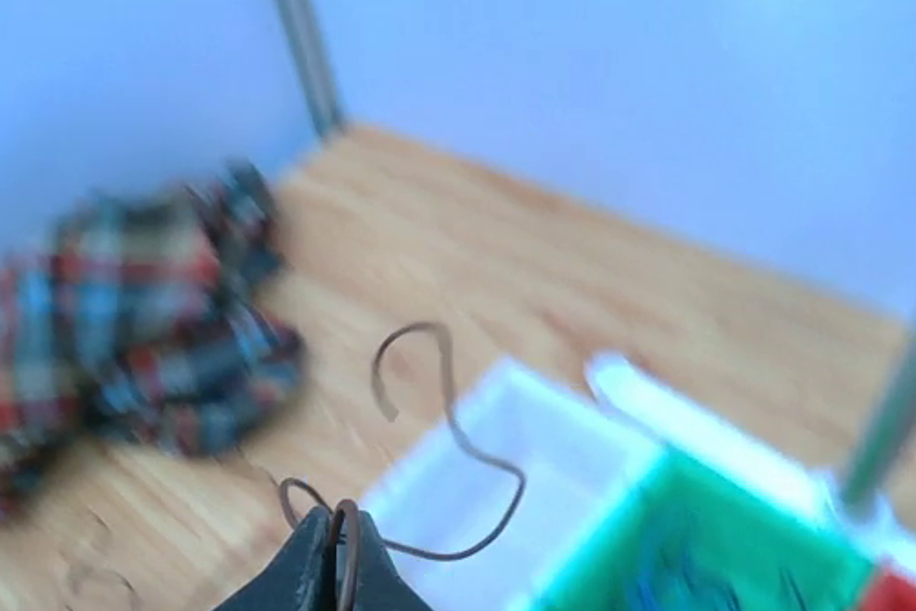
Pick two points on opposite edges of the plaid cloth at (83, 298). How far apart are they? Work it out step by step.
Physical size ≈ 18.4 cm
Edges: (60, 220), (125, 439)
Size in pixels = √((125 − 60)² + (439 − 220)²) = 228 px
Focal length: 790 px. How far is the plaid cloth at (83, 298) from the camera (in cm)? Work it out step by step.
Distance = focal length × physical size / size in pixels = 790 × 18.4 / 228 = 63.8 cm
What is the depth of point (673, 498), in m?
0.457
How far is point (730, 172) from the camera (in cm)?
58.7
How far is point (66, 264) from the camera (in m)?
0.615
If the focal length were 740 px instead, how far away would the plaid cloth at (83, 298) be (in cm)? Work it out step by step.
Distance = focal length × physical size / size in pixels = 740 × 18.4 / 228 = 59.7 cm
